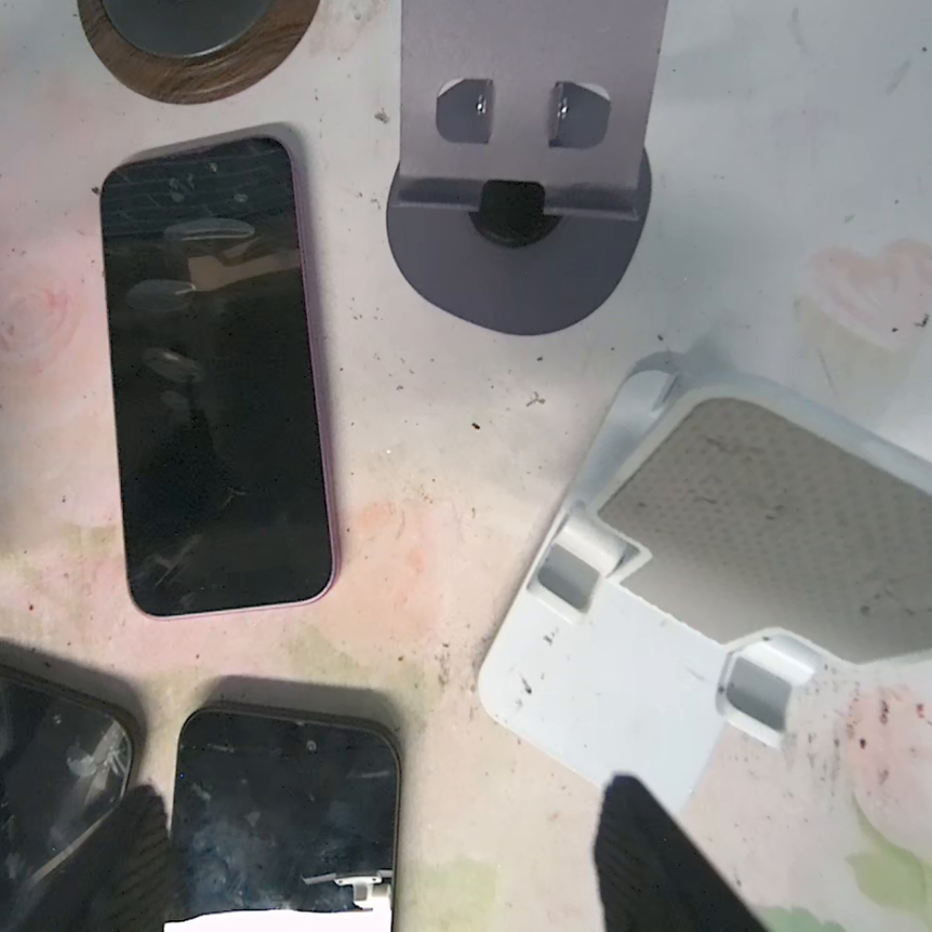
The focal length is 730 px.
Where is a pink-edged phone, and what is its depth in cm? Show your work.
Position in the image: (215, 375)
Edge pixels: (188, 146), (237, 610)
Span in the image = sqrt((237 - 188)^2 + (610 - 146)^2) = 467 px
Physical span: about 14.8 cm
Distance = focal length * physical span / span in the image = 730 * 14.8 / 467 = 23.1 cm
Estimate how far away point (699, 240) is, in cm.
23.4
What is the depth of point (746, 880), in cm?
21.1
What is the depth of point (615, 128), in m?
0.172
